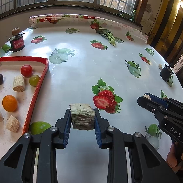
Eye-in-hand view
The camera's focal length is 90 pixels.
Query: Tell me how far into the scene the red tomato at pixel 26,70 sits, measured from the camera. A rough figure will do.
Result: 0.19 m.
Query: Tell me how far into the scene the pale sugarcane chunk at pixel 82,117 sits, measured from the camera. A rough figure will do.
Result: 0.10 m.
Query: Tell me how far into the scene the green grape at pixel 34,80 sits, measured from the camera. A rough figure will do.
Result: 0.18 m.
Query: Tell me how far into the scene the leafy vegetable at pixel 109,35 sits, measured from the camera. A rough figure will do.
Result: 0.41 m.
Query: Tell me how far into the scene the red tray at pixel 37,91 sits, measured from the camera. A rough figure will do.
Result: 0.17 m.
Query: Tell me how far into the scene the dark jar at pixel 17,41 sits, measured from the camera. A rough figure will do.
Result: 0.25 m.
